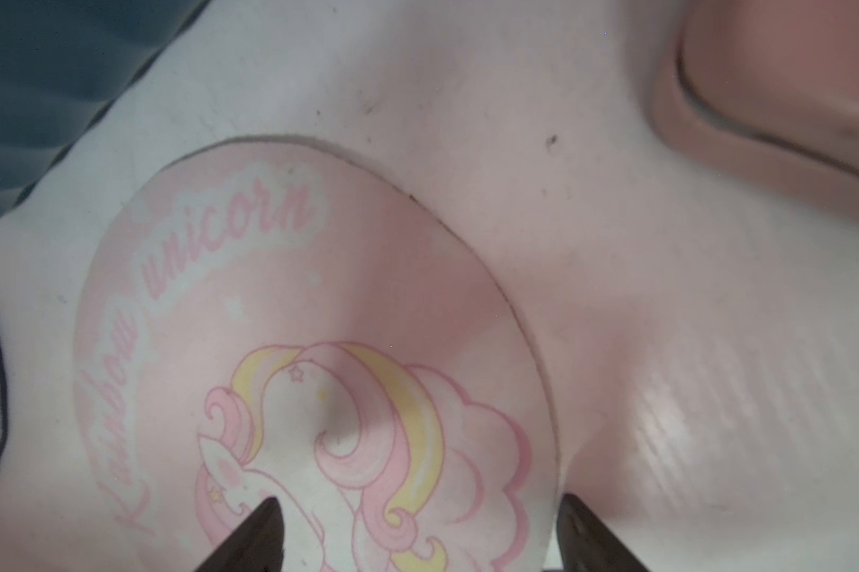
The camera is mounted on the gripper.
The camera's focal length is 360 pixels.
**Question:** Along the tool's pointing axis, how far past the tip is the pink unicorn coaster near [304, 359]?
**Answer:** 0.031 m more.

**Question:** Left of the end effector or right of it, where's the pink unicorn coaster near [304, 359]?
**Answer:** The answer is left.

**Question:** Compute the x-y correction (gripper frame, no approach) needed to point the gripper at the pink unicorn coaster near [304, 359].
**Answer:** You'd move 0.038 m left and 0.026 m up.

